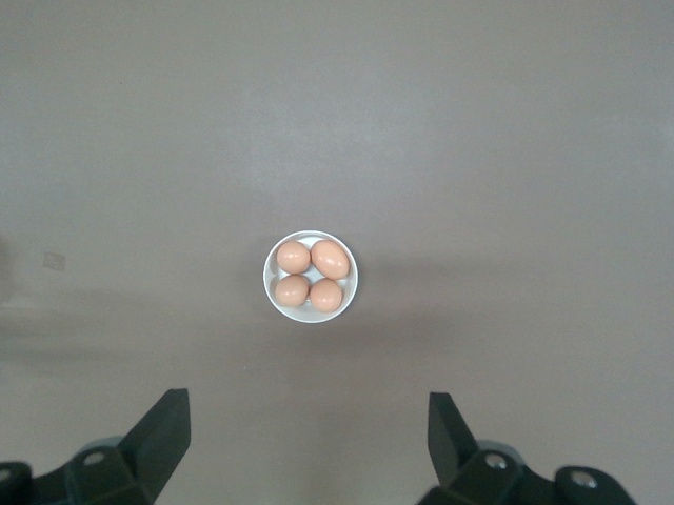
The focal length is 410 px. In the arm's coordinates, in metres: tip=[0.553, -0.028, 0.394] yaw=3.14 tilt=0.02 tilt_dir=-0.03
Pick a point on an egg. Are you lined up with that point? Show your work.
Egg: pixel (329, 257)
Going straight down, the gripper lands at: (334, 269)
Offset right in the picture ≈ -0.006 m
Offset up in the picture ≈ 0.015 m
Picture right, in the arm's axes = (cos(yaw), sin(yaw)) = (cos(3.14), sin(3.14)) = (-1.000, 0.002)
Picture up, in the arm's axes = (-sin(yaw), cos(yaw)) = (-0.002, -1.000)
Move = offset right × picture right + offset up × picture up = -0.006 × (-1.000, 0.002) + 0.015 × (-0.002, -1.000) = (0.006, -0.015) m
Target = tip + move = (0.553, -0.028) + (0.006, -0.015) = (0.559, -0.043) m
Distance to move = √(0.006² + (-0.015)²) = 0.016 m
Lined up (within 0.02 m)? 0.016 < 0.02, so yes
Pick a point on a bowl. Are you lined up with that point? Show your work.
Bowl: pixel (305, 312)
Going straight down, the gripper lands at: (334, 269)
Offset right in the picture ≈ -0.038 m
Offset up in the picture ≈ -0.058 m
Picture right, in the arm's axes = (cos(yaw), sin(yaw)) = (cos(3.14), sin(3.14)) = (-1.000, 0.002)
Picture up, in the arm's axes = (-sin(yaw), cos(yaw)) = (-0.002, -1.000)
Move = offset right × picture right + offset up × picture up = -0.038 × (-1.000, 0.002) + (-0.058) × (-0.002, -1.000) = (0.038, 0.058) m
Target = tip + move = (0.553, -0.028) + (0.038, 0.058) = (0.591, 0.030) m
Distance to move = √(0.038² + 0.058²) = 0.069 m
Lined up (within 0.02 m)? 0.069 ≥ 0.02, so no
